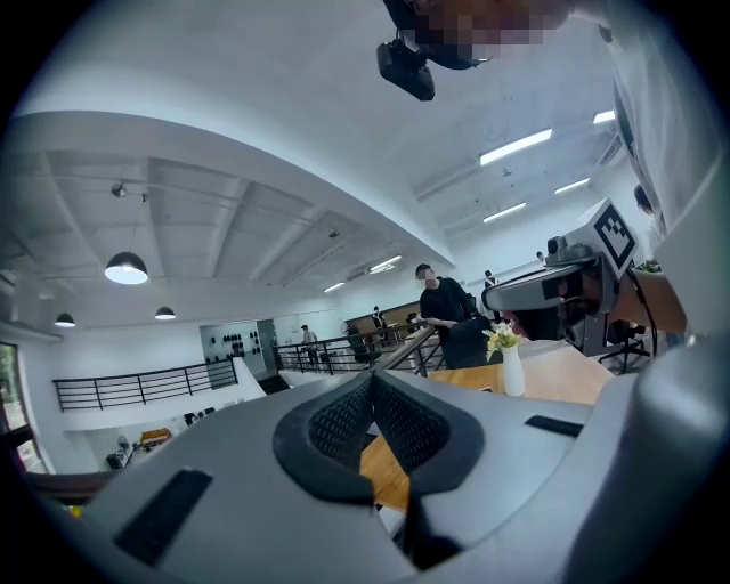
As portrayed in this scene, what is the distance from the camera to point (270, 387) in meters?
5.191

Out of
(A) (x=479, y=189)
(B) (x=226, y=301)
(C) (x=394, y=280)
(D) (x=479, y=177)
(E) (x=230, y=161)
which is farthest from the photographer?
(C) (x=394, y=280)

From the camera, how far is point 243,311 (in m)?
5.334

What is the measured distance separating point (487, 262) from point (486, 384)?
581.1 centimetres

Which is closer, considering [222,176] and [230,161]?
[230,161]

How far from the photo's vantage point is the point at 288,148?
804 millimetres

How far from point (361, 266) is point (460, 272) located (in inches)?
146.30

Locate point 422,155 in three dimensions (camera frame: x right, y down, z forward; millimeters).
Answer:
(1025, -2518, 2666)

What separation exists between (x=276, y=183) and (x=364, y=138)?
218.6 cm

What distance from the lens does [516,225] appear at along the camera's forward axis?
4637mm

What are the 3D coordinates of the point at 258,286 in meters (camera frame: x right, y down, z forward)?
(-4.183, -0.119, 5.953)

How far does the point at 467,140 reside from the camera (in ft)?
7.594

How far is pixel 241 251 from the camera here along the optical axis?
4014 millimetres

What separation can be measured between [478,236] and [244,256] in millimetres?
7540

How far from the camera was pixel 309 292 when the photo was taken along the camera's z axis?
713.5 centimetres

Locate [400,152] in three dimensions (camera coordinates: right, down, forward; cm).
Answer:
(58.6, -243.8, 254.2)

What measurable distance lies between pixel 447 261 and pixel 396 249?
208.0 cm

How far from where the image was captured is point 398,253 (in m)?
6.335

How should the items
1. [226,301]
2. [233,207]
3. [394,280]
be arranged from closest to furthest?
1. [233,207]
2. [226,301]
3. [394,280]

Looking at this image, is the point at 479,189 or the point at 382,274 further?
the point at 382,274

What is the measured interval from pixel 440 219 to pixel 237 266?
6581 mm

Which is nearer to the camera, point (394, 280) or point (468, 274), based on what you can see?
point (468, 274)

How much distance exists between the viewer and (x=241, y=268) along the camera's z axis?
15.942 feet
